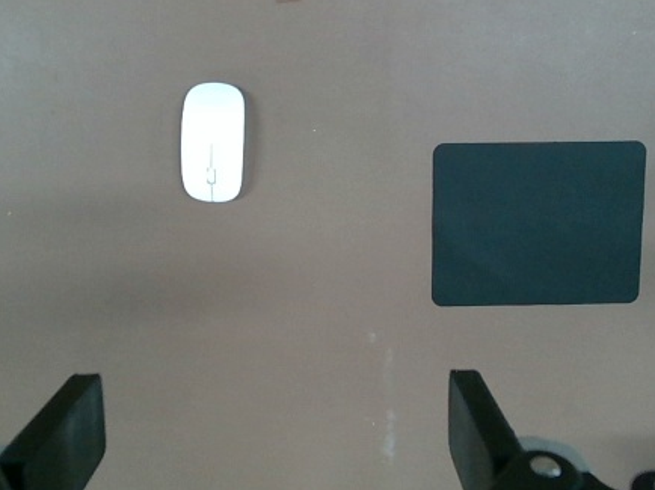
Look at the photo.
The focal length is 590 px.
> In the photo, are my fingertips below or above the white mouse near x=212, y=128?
The fingertips appear below the white mouse near x=212, y=128 in the photo.
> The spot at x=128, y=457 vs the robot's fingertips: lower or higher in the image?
In the image, the spot at x=128, y=457 appears lower than the robot's fingertips.
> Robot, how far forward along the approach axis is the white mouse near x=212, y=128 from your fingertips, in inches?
Roughly 15.2 inches.
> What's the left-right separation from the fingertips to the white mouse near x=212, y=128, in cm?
Probably 8.6 centimeters left.
